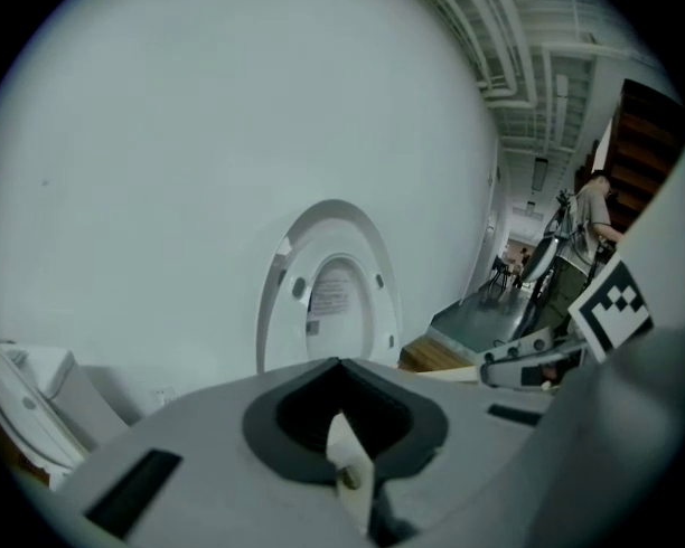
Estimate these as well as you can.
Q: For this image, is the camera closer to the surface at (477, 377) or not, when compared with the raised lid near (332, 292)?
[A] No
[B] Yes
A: B
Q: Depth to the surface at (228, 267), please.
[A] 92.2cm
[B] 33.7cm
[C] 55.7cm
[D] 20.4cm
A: B
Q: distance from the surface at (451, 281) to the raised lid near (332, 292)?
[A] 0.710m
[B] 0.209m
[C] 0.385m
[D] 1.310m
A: D
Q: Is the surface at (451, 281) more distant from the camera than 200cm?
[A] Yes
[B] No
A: B
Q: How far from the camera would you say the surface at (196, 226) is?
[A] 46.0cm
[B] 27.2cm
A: B
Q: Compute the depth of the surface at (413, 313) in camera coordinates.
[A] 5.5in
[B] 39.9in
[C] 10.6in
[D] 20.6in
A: B
